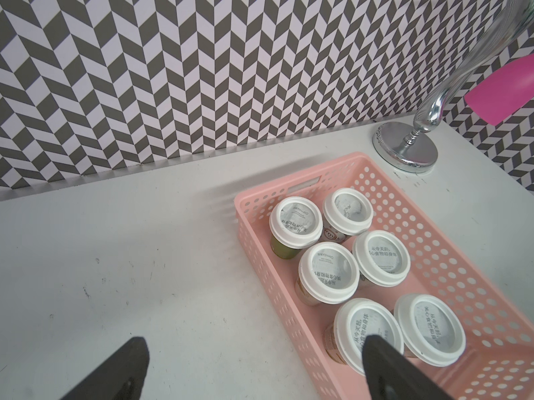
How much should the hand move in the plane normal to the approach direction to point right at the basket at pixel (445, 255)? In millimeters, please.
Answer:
288 mm right and 106 mm down.
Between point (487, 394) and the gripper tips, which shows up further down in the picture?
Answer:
Point (487, 394).
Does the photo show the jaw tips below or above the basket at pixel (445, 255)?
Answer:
Below.
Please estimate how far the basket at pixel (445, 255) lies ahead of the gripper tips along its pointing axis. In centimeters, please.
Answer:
19.6 cm.
